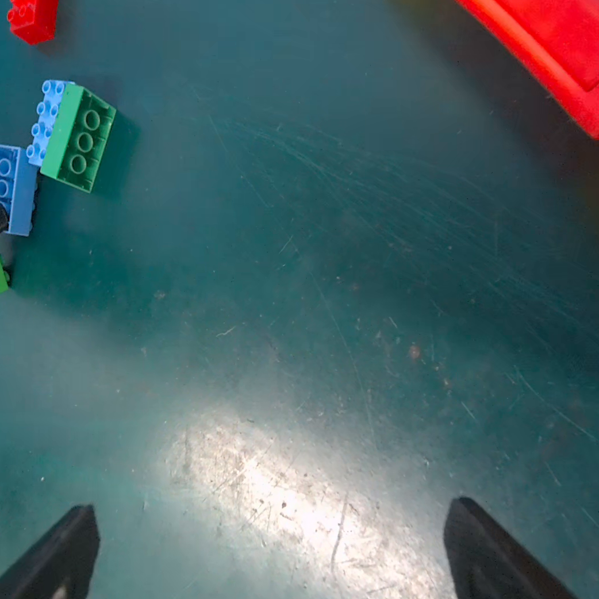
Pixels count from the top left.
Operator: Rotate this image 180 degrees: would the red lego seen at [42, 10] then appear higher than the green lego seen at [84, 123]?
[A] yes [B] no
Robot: B
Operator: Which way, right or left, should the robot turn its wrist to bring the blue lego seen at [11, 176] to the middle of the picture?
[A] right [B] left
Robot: B
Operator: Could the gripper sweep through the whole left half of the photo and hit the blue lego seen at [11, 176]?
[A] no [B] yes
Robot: B
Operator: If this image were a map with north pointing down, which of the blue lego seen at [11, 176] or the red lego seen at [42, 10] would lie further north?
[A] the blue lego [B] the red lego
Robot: A
